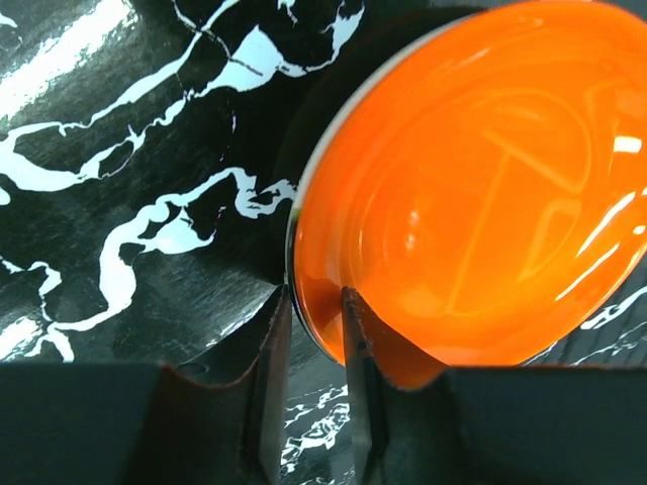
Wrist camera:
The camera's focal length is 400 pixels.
1. How far would my fingertips travel in a straight line to get to the red-orange plate at (472, 191) (centimetres)?
Approx. 6.9cm
